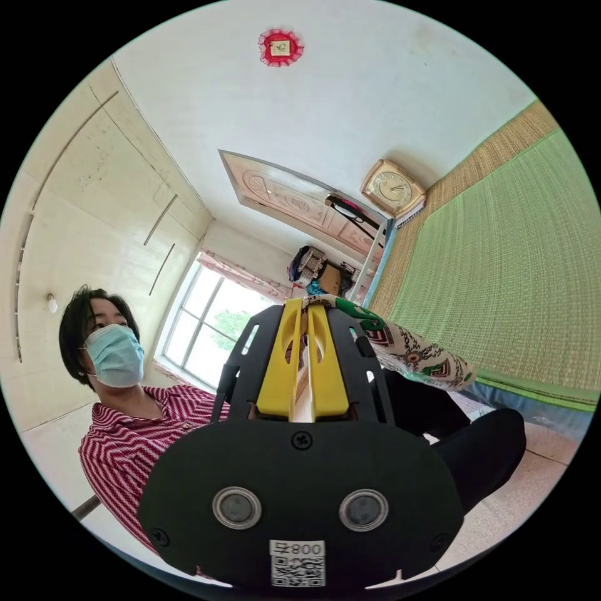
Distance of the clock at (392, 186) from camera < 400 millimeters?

no

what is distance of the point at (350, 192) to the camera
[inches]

53.3 inches

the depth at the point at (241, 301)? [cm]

384.7 centimeters

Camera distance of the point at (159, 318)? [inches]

139.3 inches

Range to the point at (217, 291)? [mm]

3876 millimeters

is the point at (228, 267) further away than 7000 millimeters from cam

no

